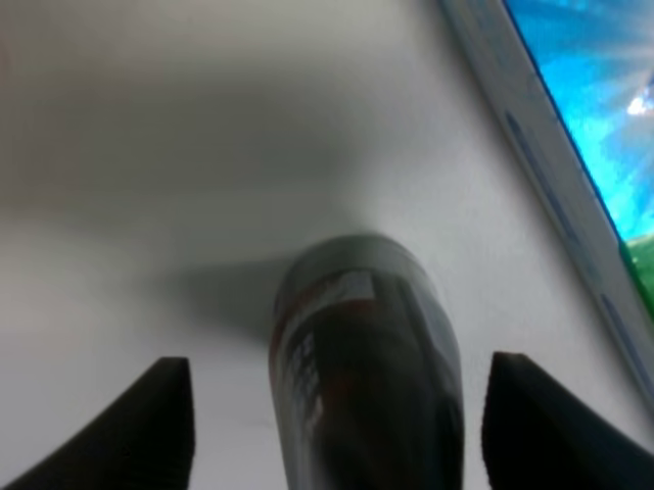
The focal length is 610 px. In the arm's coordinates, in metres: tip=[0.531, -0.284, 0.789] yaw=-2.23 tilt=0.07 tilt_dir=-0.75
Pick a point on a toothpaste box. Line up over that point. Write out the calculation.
Toothpaste box: at (572, 133)
Going straight down, the gripper lands at: (338, 284)
Gap right in the picture ≈ 0.046 m
Gap up in the picture ≈ 0.050 m
Picture right, in the arm's axes = (cos(yaw), sin(yaw)) = (cos(-2.23), sin(-2.23)) = (-0.612, -0.790)
Picture up, in the arm's axes = (-sin(yaw), cos(yaw)) = (0.790, -0.612)
Move = gap right × picture right + gap up × picture up = 0.046 × (-0.612, -0.790) + 0.050 × (0.790, -0.612) = (0.011, -0.067) m
Target = tip + move = (0.531, -0.284) + (0.011, -0.067) = (0.542, -0.351) m
Length of the move = √(0.011² + (-0.067)²) = 0.068 m
Lined up already (within 0.02 m)? 0.068 ≥ 0.02, so no
